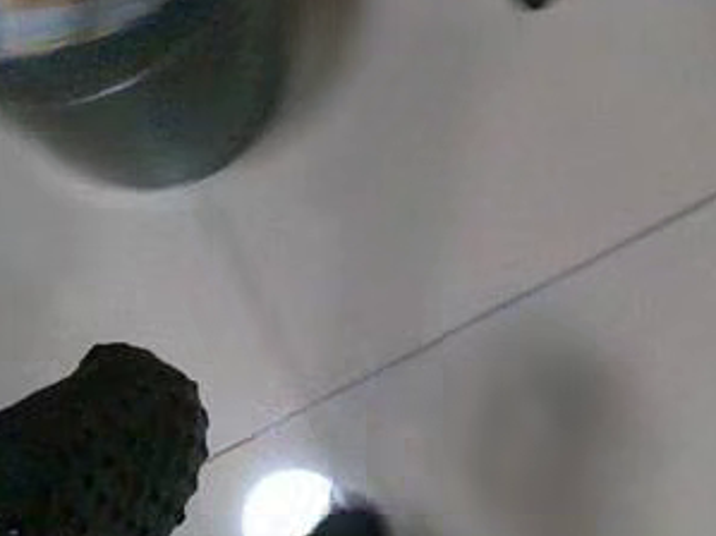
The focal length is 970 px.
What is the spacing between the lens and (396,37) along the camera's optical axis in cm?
70.5

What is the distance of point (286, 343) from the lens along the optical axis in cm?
68.0

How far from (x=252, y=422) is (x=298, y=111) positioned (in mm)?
221

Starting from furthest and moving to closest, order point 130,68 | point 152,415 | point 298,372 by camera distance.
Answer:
point 298,372, point 130,68, point 152,415

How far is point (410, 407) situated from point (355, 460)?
5.2 cm

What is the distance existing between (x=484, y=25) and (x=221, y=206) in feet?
0.759

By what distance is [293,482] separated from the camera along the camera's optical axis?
666 mm

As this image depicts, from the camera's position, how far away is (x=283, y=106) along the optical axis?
0.699 m

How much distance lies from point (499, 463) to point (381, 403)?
9.2 centimetres

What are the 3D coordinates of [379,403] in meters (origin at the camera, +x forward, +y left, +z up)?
(0.672, -0.015, -0.094)

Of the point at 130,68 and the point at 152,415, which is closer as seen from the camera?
the point at 152,415

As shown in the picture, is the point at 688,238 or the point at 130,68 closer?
the point at 130,68

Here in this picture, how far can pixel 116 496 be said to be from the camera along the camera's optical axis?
0.277 ft

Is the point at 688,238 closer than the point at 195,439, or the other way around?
the point at 195,439

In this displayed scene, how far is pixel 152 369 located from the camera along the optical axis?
0.096m

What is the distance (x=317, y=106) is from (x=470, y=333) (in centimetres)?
19.5

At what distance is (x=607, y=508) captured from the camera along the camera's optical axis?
65.7 cm

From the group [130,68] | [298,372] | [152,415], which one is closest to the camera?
[152,415]

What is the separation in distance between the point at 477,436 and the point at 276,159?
9.50 inches

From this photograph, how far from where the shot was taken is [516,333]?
676mm

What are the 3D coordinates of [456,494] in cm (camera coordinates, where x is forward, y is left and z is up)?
(66.1, -6.8, -15.7)

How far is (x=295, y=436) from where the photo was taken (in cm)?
67.0

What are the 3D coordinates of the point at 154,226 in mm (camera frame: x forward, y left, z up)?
(692, 141, 29)
